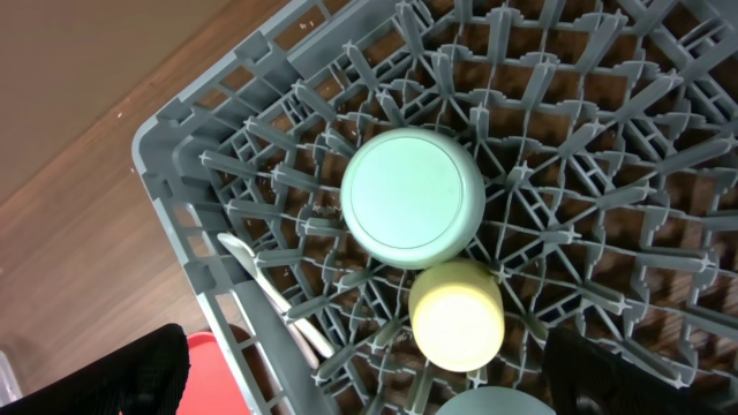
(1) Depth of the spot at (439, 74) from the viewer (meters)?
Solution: approx. 0.309 m
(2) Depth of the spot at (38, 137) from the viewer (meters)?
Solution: approx. 0.523 m
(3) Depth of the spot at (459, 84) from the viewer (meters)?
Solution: approx. 0.363 m
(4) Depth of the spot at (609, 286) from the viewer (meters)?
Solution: approx. 0.315 m
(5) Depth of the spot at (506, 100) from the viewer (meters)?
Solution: approx. 0.336 m
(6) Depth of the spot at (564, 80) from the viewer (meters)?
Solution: approx. 0.336 m
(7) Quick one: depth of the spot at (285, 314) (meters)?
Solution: approx. 0.305 m
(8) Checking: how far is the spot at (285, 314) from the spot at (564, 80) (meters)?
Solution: approx. 0.320 m
